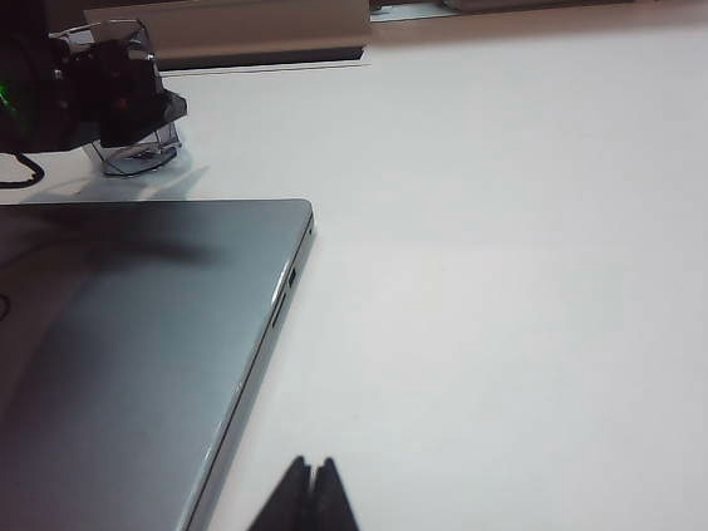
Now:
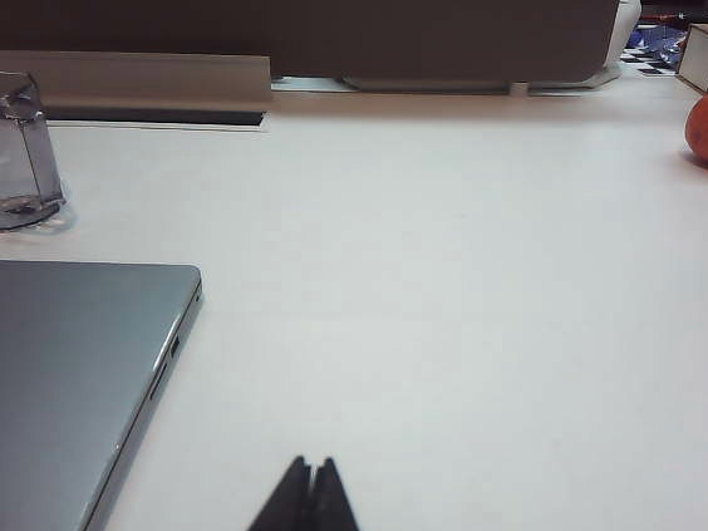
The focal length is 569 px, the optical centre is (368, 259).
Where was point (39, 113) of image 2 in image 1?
[150, 57]
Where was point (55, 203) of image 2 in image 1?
[172, 147]
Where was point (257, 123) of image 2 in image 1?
[358, 57]
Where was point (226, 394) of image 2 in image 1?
[343, 324]
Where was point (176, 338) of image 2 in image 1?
[293, 269]
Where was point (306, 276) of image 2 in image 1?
[417, 207]
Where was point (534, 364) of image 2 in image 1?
[676, 291]
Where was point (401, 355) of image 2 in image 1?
[522, 284]
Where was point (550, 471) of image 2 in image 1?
[700, 404]
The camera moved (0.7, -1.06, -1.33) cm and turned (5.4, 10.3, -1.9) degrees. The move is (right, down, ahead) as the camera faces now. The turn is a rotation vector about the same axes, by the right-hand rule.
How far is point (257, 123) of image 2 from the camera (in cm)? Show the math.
Same point in image 1: (358, 57)
Lens distortion: small
Without the rotation = (358, 57) rotated by (-5.4, -10.3, 1.9) degrees = (262, 111)
Parallax in y = 111 - 123 = -12 px
Pixels from centre = 111 - 259 = -148 px
Depth = (focal length · move down - pixels from centre · move ahead) / parallax = (569 · (-1.06) - (-148) · (-1.33)) / (-12) = (-603.14 - 196.84) / (-12) = -799.98 / (-12) = 66.7 cm
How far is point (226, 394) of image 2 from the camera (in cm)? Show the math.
Same point in image 1: (343, 324)
Lens distortion: small
Without the rotation = (343, 324) rotated by (-5.4, -10.3, 1.9) degrees = (234, 379)
Parallax in y = 379 - 394 = -15 px
Pixels from centre = 379 - 259 = 120 px
Depth = (focal length · move down - pixels from centre · move ahead) / parallax = (569 · (-1.06) - 120 · (-1.33)) / (-15) = (-603.14 - (-159.6)) / (-15) = -443.54 / (-15) = 29.6 cm
